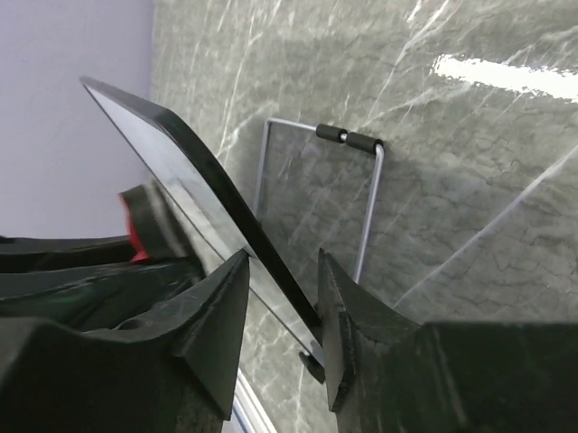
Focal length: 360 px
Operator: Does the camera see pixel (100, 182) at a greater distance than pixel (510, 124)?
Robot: yes
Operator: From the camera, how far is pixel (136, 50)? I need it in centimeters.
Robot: 66.6 centimetres
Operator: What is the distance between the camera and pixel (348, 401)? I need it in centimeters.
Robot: 7.2 centimetres
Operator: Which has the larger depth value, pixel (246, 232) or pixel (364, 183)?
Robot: pixel (364, 183)
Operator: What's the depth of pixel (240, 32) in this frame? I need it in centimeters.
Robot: 36.9 centimetres
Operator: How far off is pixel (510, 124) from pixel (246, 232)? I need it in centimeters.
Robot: 13.8 centimetres
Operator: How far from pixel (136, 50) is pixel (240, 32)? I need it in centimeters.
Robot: 40.4 centimetres
